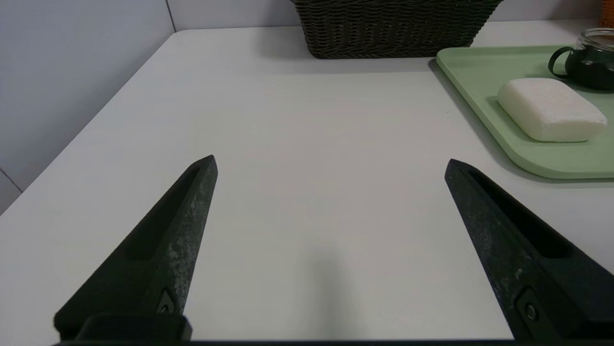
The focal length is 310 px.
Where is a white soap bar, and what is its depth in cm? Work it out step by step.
Pixel: (549, 109)
Edges: (508, 81), (587, 139)
Size in the image = sqrt((587 - 508)^2 + (139 - 81)^2) = 98 px
Actual size: about 8.9 cm
Distance = focal length * actual size / size in the image = 310 * 8.9 / 98 = 28.2 cm
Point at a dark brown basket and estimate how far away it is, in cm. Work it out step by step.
Pixel: (352, 28)
Edges: (303, 29), (479, 29)
Size in the image = 479 - 303 = 176 px
Actual size: about 23.8 cm
Distance = focal length * actual size / size in the image = 310 * 23.8 / 176 = 41.9 cm
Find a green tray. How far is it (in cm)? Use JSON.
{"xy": [478, 68], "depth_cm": 40.5}
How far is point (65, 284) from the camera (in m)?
0.196
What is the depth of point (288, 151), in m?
0.292
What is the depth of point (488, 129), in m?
0.299
